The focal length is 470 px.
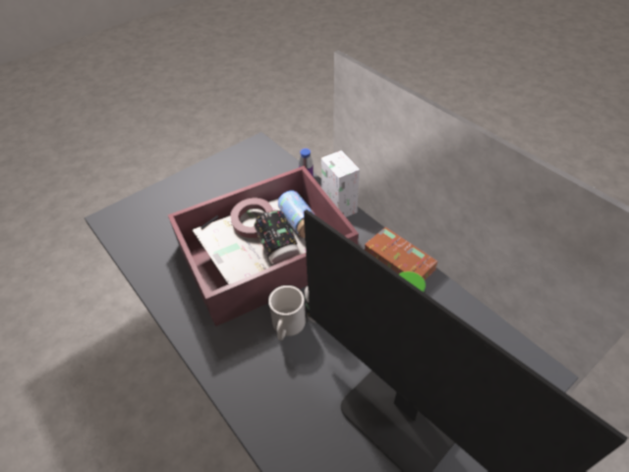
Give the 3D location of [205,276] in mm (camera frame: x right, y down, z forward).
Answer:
(-286, 107, 1248)

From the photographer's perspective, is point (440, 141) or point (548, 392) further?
point (440, 141)

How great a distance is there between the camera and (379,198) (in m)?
1.930

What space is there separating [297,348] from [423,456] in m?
0.352

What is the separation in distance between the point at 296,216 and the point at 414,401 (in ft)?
1.769

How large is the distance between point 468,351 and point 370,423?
1.266 feet

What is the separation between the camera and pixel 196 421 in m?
1.706

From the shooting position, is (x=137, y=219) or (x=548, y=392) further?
(x=137, y=219)

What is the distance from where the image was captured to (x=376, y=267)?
735 millimetres

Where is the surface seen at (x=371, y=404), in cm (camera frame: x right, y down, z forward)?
(11.9, 35.6, 100.2)

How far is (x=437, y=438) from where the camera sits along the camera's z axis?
0.953m

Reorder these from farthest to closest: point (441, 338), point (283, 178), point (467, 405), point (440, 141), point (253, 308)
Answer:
point (440, 141), point (283, 178), point (253, 308), point (467, 405), point (441, 338)

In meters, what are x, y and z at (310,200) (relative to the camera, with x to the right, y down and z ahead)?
(-0.013, -0.105, 1.387)

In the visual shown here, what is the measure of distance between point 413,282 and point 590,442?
1.652 ft

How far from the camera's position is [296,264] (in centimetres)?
113.8

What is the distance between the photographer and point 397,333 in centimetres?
80.2

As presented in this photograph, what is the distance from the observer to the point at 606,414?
1687 millimetres

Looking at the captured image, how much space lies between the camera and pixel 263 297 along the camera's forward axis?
1.165 meters

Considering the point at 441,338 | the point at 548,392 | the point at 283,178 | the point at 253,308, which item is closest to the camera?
the point at 548,392

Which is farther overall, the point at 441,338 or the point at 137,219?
the point at 137,219

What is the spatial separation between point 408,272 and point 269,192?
19.06 inches

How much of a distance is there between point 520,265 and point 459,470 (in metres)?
0.777

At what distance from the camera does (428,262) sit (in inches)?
48.04
